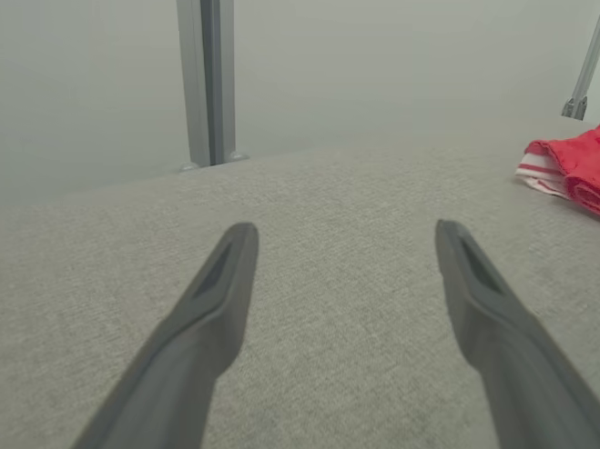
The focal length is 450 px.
the grey post @ (x=207, y=11) z distance from camera:
551 mm
shallower of the spot at (x=26, y=382) and the spot at (x=426, y=76):
the spot at (x=26, y=382)
camera-to-spot at (x=63, y=17) distance:
468 mm
depth gap the spot at (x=432, y=352) vs the spot at (x=51, y=442):
30 mm
the spot at (x=187, y=144) compared to the spot at (x=585, y=244), nearer:
the spot at (x=585, y=244)
